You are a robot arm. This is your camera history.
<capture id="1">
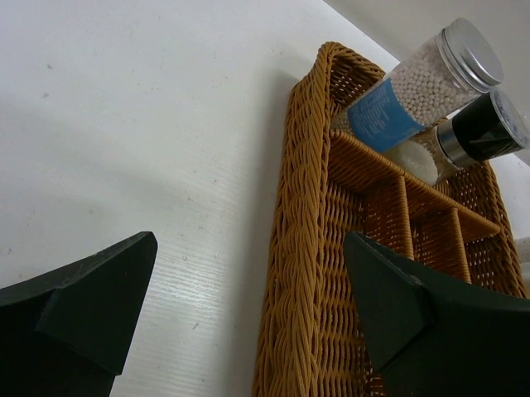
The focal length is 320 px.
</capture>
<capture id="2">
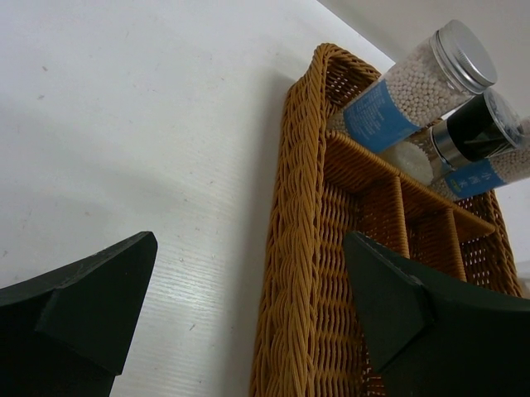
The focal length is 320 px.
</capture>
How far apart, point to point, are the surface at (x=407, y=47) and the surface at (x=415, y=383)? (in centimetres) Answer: 61.6 cm
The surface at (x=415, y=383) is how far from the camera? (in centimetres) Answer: 8.4 cm
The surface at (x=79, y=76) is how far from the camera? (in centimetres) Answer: 23.5 cm
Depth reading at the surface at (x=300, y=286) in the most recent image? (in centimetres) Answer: 19.9 cm
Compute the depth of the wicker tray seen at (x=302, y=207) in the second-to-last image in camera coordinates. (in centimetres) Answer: 23.5 cm
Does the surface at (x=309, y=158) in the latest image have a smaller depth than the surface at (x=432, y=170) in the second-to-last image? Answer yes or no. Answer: yes
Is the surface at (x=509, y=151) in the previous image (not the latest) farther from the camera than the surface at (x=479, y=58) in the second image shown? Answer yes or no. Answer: yes
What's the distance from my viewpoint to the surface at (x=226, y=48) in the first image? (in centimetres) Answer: 32.7 cm
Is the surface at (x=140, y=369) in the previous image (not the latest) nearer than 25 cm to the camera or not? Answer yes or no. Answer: yes
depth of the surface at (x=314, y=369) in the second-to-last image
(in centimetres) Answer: 18.0 cm
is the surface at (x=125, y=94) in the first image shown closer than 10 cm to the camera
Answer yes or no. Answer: no
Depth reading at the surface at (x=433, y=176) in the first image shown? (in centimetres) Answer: 33.0 cm
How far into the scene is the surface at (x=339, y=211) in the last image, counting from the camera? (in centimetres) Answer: 31.5 cm
